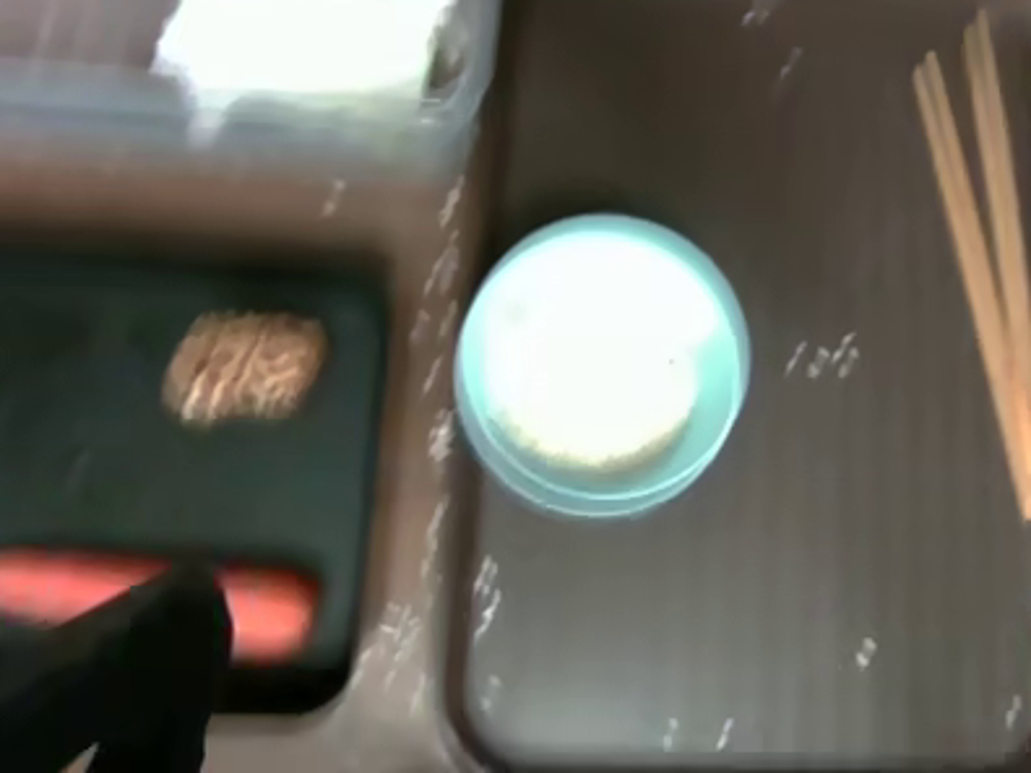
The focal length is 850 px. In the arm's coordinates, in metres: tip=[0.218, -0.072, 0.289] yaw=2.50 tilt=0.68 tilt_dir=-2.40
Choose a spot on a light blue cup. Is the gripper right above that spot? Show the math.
Light blue cup: pixel (568, 490)
Spot straight below the gripper: (537, 516)
Offset right in the picture ≈ 0.012 m
Offset up in the picture ≈ 0.012 m
Picture right, in the arm's axes = (cos(yaw), sin(yaw)) = (cos(2.50), sin(2.50)) = (-0.801, 0.598)
Picture up, in the arm's axes = (-sin(yaw), cos(yaw)) = (-0.598, -0.801)
Move = offset right × picture right + offset up × picture up = 0.012 × (-0.801, 0.598) + 0.012 × (-0.598, -0.801) = (-0.017, -0.002) m
Goal = tip + move = (0.218, -0.072) + (-0.017, -0.002) = (0.201, -0.074) m
Length of the move = √((-0.017)² + (-0.002)²) = 0.017 m
Lined up (within 0.02 m)? 0.017 < 0.02, so yes
